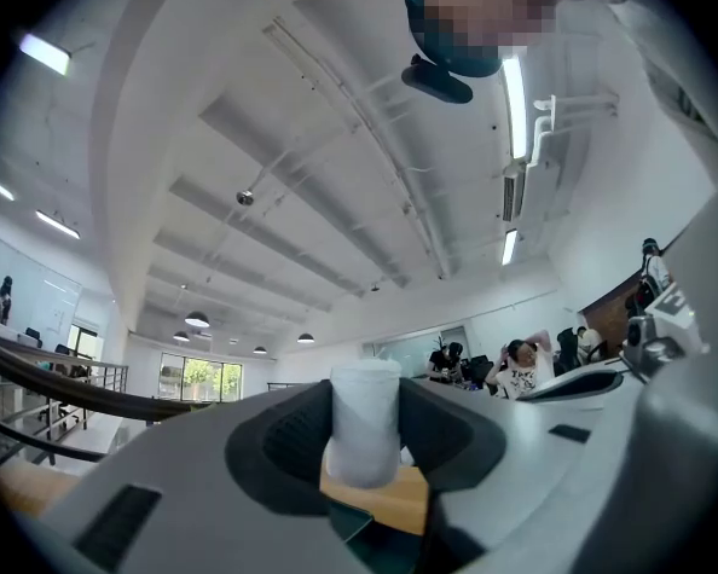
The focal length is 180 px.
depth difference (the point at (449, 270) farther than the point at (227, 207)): 6 ft.
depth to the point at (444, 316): 14 ft.
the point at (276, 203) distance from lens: 7 ft.
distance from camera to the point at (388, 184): 7 ft.
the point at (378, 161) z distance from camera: 6 ft.
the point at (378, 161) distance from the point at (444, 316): 12 ft.
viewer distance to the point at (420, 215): 8 ft.
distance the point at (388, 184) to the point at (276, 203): 5 ft.
